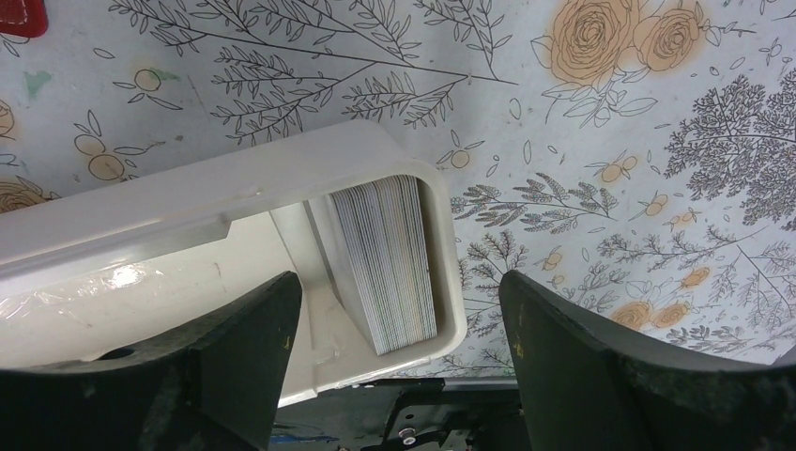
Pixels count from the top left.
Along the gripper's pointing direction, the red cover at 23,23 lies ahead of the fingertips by 5.2 cm.
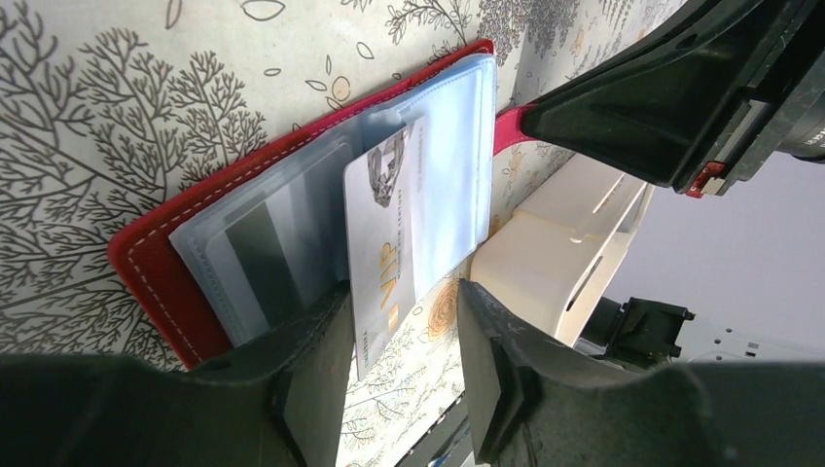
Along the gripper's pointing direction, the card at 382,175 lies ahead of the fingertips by 1.6 cm.
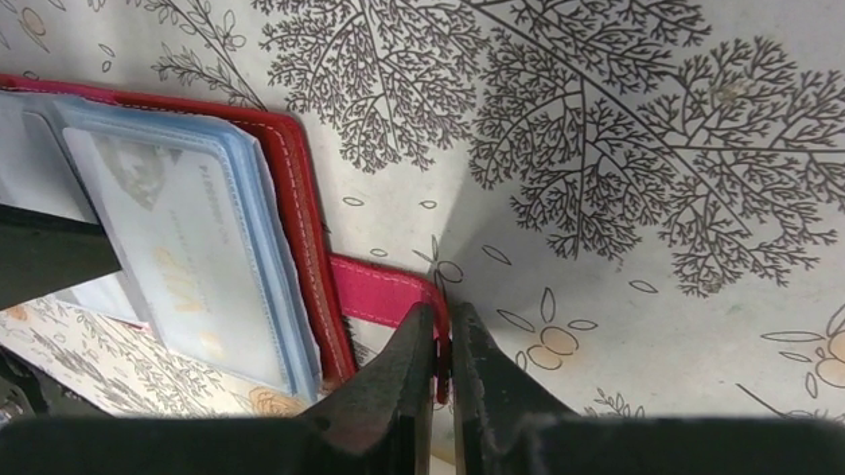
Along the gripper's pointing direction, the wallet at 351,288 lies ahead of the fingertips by 1.2 cm.
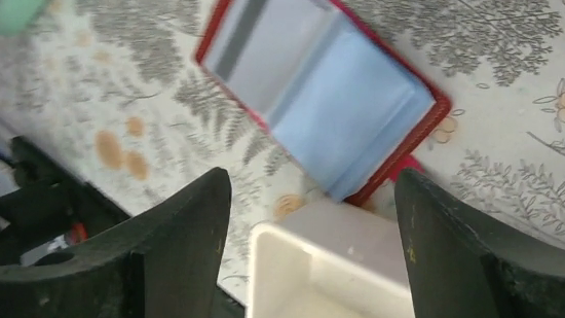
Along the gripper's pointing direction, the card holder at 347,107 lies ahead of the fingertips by 9.4 cm.
